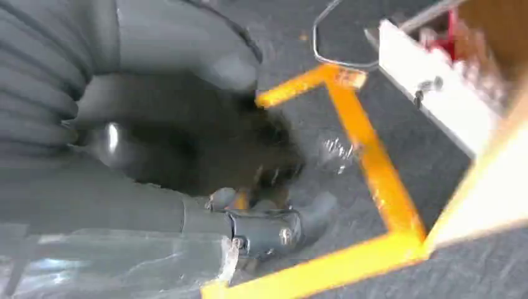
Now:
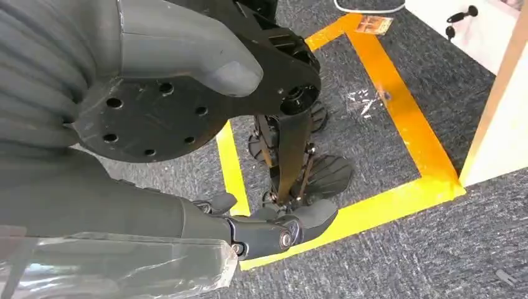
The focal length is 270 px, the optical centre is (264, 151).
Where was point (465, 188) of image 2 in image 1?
[432, 247]
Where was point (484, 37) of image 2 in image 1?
[449, 104]
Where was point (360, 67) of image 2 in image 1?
[337, 117]
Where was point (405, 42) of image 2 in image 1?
[378, 97]
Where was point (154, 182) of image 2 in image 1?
hidden
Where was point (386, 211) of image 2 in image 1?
[358, 265]
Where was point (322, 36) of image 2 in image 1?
[302, 82]
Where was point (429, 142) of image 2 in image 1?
[399, 197]
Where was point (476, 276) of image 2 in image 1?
out of view
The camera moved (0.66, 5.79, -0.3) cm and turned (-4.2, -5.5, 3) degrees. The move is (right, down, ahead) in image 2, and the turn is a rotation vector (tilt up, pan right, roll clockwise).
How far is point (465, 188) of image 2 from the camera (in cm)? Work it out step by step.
In image 1: (432, 247)
Lens distortion: small
Without the rotation = (432, 247) rotated by (4.2, 5.5, -3) degrees = (471, 221)
Disparity in y = 221 - 188 = 33 px
Pixels from centre = 221 - 151 = 70 px
Depth = (focal length × move down - pixels from centre × move ahead) / disparity = (270 × 5.79 - 70 × (-0.3)) / 33 = (1563.3 - (-21)) / 33 = 1584.3 / 33 = 48.0 cm
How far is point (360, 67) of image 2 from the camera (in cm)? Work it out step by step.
In image 1: (337, 117)
Lens distortion: small
Without the rotation = (337, 117) rotated by (4.2, 5.5, -3) degrees = (364, 91)
Disparity in y = 91 - 67 = 24 px
Pixels from centre = 91 - 151 = -60 px
Depth = (focal length × move down - pixels from centre × move ahead) / disparity = (270 × 5.79 - (-60) × (-0.3)) / 24 = (1563.3 - 18) / 24 = 1545.3 / 24 = 64.4 cm
